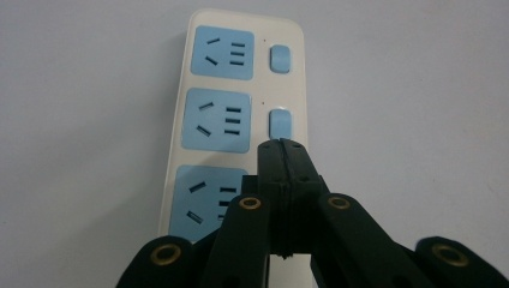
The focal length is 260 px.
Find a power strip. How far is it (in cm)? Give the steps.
Location: (240, 108)
Opposite edges: (174, 121), (307, 139)
Size in pixels = √((307 − 174)² + (139 − 121)²) = 134 px
True size ≈ 7.0 cm
Distance from the camera = focal length × true size ÷ size in pixels = 260 × 7.0 ÷ 134 = 13.6 cm
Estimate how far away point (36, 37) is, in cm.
16.8
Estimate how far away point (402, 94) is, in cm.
19.3
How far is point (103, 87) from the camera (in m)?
0.163
